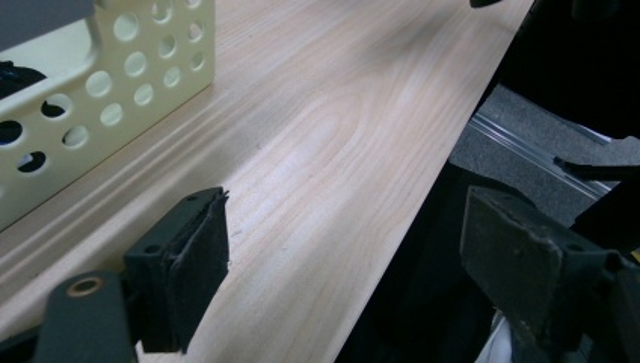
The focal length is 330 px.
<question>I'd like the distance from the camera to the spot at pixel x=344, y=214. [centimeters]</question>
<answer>15.0 centimeters.</answer>
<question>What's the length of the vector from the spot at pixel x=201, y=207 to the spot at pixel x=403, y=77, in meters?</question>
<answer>0.172 meters.</answer>
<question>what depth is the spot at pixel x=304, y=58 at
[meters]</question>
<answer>0.202 meters.</answer>
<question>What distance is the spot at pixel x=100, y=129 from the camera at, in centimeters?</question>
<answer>12.3 centimeters.</answer>
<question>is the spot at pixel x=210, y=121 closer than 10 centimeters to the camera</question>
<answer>No.</answer>
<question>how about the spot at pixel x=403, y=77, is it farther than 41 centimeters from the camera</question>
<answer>No.</answer>
